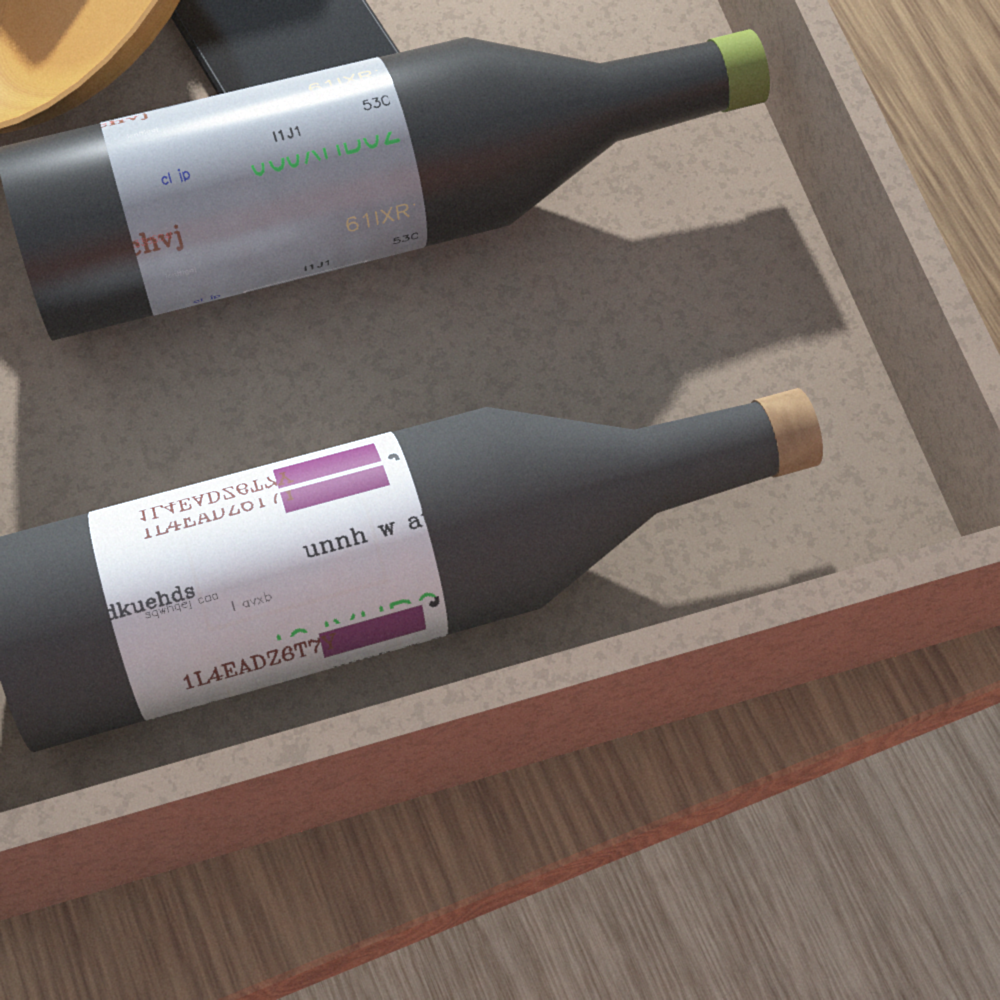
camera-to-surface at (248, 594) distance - 0.631 meters
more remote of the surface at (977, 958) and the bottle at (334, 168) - the surface at (977, 958)
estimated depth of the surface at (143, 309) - 0.718 meters
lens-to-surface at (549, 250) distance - 0.775 meters
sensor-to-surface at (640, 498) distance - 0.671 meters
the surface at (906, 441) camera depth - 0.740 meters
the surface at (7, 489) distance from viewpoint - 0.724 meters
